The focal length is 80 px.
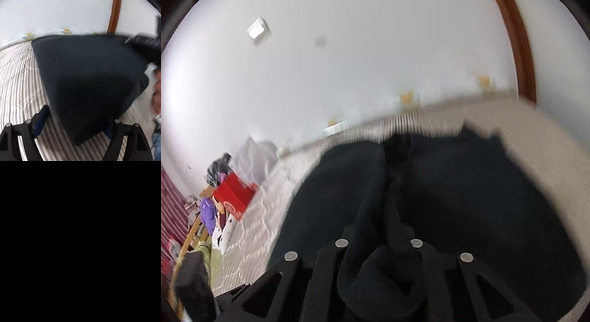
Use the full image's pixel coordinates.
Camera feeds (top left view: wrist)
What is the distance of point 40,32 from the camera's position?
357mm

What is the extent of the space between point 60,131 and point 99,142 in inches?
2.46

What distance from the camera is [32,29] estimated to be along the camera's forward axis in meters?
0.336

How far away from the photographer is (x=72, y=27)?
1.514ft

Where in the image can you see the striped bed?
[5,86]

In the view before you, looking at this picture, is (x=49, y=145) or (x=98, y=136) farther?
(x=98, y=136)

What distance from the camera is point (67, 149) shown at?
0.239ft

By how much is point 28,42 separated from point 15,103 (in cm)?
39.8

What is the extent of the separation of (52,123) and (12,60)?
26.1 cm

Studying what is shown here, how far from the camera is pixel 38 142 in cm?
6.9

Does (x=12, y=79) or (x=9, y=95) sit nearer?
(x=9, y=95)

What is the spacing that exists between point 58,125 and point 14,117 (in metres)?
0.081

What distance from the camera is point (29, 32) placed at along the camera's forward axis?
0.335 metres

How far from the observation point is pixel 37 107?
10.7 centimetres

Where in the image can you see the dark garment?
(85, 76)

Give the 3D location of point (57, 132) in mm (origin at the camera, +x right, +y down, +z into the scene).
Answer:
(-32, 75, 88)

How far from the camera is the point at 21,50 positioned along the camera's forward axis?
0.248 m

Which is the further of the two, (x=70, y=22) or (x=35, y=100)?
(x=70, y=22)

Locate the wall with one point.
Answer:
(49, 16)

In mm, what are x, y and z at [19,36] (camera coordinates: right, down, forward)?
(-366, -290, 302)
